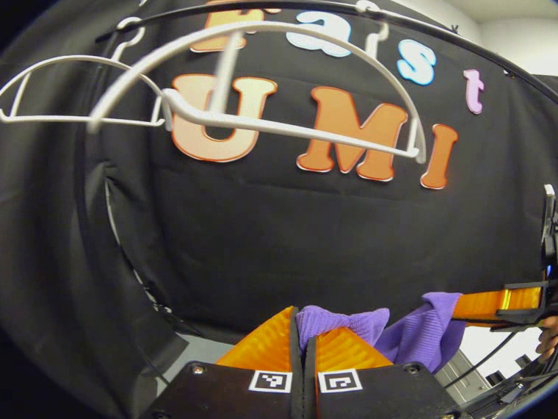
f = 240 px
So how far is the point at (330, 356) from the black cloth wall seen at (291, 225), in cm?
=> It's about 73.3 centimetres.
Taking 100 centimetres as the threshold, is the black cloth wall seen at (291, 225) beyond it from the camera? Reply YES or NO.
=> NO
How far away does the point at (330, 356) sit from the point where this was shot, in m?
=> I'd estimate 0.082 metres.
